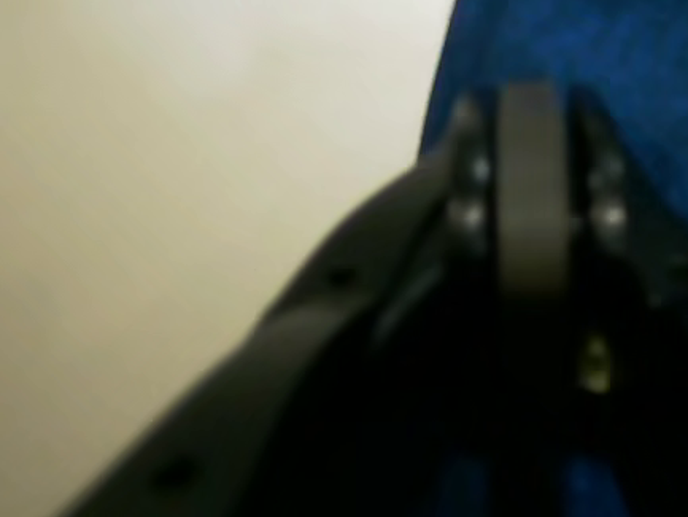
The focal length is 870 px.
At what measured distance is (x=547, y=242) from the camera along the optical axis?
96mm

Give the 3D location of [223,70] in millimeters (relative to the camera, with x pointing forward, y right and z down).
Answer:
(152, -20, -32)

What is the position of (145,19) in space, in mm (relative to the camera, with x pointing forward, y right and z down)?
(156, -33, -41)

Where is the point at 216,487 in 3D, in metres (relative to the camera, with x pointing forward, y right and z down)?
(0.065, -0.008, 0.016)

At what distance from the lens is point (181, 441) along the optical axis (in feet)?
0.231

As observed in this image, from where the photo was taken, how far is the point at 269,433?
70 millimetres

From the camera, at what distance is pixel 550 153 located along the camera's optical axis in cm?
10.3

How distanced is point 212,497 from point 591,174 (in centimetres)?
5.8

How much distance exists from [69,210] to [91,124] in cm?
1.5

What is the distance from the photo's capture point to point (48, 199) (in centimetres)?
16.2

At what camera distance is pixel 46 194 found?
0.162 meters

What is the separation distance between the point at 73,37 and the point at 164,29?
0.055 ft

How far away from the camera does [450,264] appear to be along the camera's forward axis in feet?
0.307

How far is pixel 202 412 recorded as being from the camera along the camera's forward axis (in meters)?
0.073

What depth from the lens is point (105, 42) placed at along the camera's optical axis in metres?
0.158
